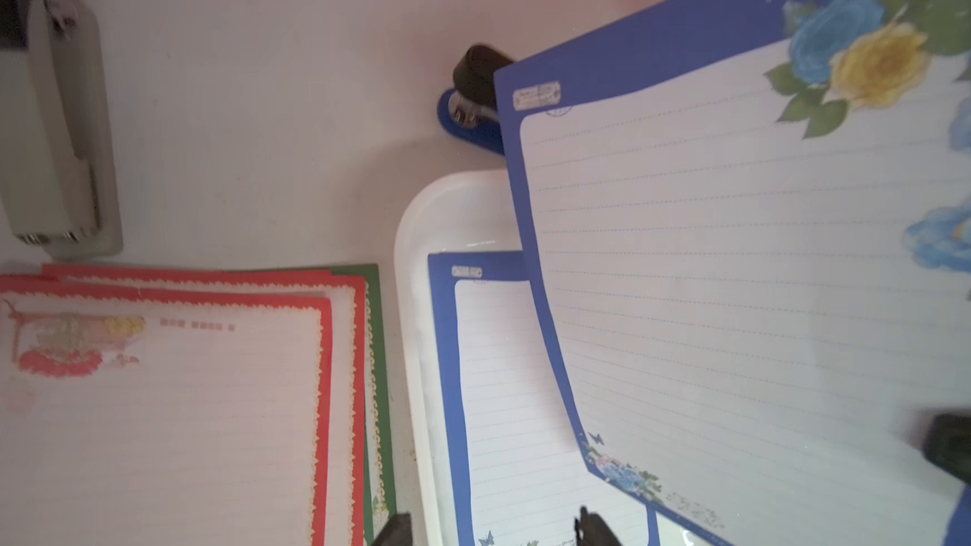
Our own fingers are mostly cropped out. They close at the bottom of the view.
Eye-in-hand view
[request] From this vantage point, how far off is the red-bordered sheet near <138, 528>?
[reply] 8.3in
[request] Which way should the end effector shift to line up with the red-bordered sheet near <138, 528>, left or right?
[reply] left
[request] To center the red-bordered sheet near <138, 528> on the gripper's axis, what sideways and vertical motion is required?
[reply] left: 7.9in, down: 4.1in
